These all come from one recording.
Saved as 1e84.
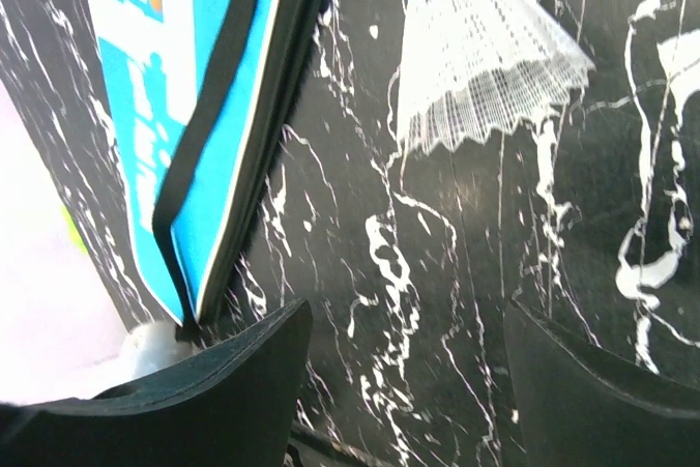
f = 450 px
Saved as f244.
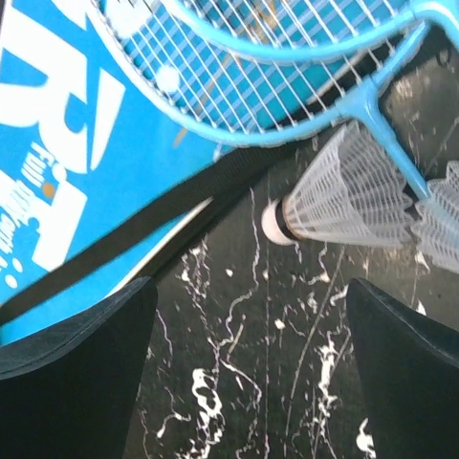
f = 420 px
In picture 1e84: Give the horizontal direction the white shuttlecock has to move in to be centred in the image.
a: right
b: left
b
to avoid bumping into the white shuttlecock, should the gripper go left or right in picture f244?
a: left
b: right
a
